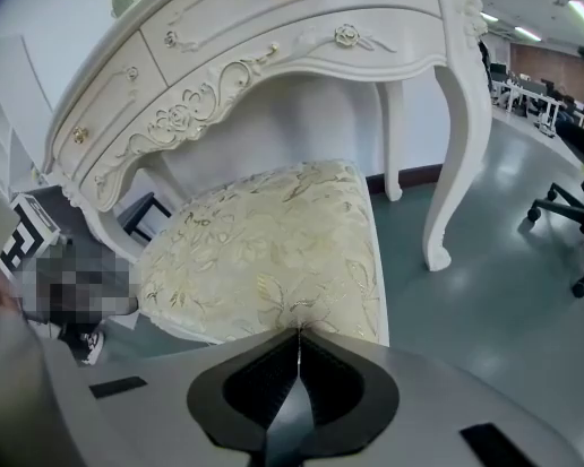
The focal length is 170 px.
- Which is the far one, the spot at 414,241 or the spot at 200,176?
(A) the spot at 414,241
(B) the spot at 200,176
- B
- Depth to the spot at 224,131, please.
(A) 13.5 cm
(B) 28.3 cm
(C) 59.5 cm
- C
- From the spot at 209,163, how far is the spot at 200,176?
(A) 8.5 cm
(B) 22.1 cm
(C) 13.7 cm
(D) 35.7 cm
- A
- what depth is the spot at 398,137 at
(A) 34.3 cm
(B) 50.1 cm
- B
